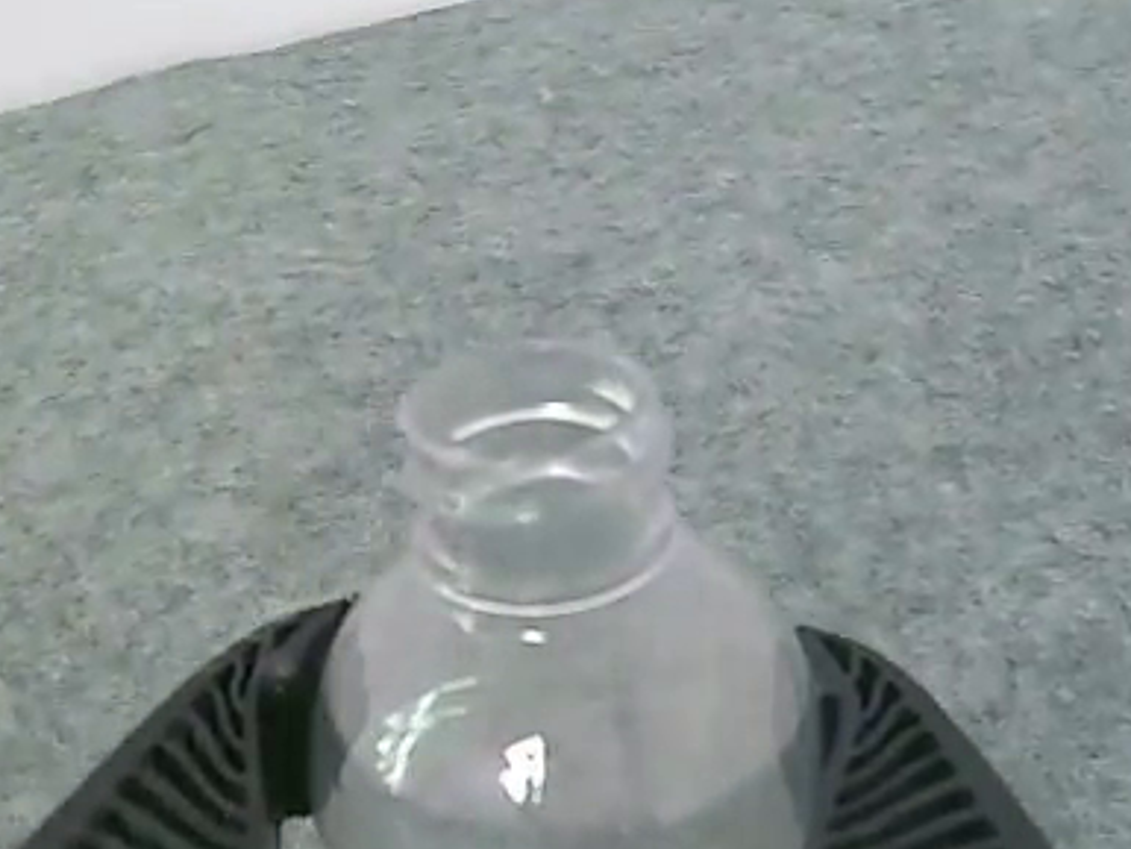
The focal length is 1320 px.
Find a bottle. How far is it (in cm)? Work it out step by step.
Location: (562, 762)
Opposite edges: (318, 712), (806, 712)
Span in pixels = 806 - 318 = 488 px
Actual span ≈ 4.2 cm
Depth = focal length × actual span / span in pixels = 1320 × 4.2 / 488 = 11.4 cm
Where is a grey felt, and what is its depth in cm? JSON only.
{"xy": [1070, 377], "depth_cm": 30.8}
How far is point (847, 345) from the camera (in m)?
0.319
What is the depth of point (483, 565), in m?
0.109
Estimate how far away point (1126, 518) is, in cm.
27.9
